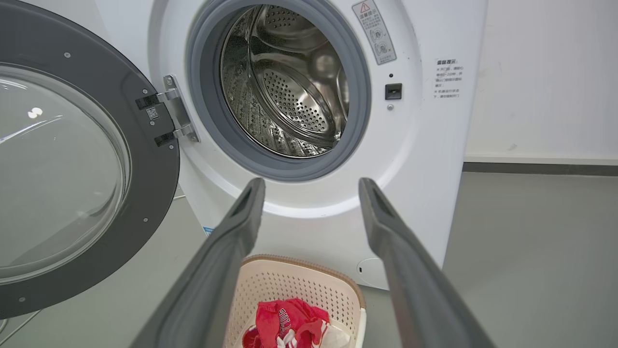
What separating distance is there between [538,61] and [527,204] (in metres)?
0.446

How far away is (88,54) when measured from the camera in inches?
13.99

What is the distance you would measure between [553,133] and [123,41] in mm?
1222

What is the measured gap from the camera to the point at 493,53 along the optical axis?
72.3cm

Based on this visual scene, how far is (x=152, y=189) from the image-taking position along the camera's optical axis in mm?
469

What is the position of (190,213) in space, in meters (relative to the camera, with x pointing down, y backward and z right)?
(0.179, -1.025, -0.501)

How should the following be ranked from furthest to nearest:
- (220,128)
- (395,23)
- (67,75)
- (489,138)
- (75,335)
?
(489,138) → (75,335) → (220,128) → (67,75) → (395,23)

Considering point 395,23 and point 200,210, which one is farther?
point 200,210

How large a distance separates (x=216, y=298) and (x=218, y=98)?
1.656ft

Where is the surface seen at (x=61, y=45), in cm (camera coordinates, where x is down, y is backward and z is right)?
(-18.6, -33.2, -36.1)

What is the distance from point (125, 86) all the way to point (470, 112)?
53.8 cm

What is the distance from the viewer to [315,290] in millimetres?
538

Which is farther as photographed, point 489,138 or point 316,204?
point 489,138

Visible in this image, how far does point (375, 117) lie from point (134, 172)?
440 mm

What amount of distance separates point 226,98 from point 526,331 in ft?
2.625

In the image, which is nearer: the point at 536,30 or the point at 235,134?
the point at 235,134

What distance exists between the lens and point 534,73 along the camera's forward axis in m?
0.711

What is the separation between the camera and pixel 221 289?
6.7 cm

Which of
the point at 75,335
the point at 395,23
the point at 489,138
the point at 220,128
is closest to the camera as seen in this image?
the point at 395,23

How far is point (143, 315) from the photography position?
63.5 centimetres

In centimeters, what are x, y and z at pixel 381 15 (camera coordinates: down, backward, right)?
(-19.7, -29.6, 9.4)

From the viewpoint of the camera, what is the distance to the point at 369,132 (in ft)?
1.265

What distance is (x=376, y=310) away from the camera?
55.5cm
